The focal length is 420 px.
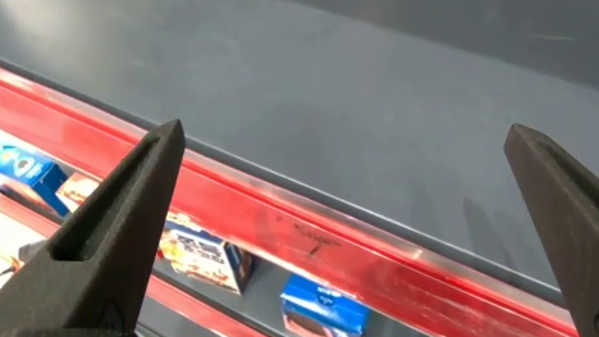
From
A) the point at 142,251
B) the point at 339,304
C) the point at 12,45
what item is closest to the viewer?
the point at 142,251

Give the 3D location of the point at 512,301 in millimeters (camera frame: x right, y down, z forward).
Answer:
(88, 55, 170)

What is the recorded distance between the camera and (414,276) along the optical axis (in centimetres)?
18.6

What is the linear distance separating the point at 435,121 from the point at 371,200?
0.205 ft

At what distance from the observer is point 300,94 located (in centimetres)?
24.2

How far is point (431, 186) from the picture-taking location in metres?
0.202

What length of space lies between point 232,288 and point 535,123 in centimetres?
42.1

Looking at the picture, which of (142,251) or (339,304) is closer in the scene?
(142,251)

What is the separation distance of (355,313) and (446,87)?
27.8cm

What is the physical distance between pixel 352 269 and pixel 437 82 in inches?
4.76

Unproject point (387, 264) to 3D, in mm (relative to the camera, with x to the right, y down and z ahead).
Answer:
(40, 43, 190)

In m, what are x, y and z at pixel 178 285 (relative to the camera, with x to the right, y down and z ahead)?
(-0.157, 0.152, 0.561)

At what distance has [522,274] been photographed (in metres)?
0.176

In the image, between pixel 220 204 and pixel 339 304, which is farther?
pixel 339 304

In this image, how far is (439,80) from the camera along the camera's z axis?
242 millimetres

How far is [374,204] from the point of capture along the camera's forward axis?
0.199 metres

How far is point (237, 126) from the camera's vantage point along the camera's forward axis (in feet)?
0.759

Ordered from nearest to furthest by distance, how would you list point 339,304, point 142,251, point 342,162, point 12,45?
point 142,251, point 342,162, point 12,45, point 339,304

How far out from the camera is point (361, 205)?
199 millimetres

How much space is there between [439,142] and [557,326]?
9.7 centimetres

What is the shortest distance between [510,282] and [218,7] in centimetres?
25.2

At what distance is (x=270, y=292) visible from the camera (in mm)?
540
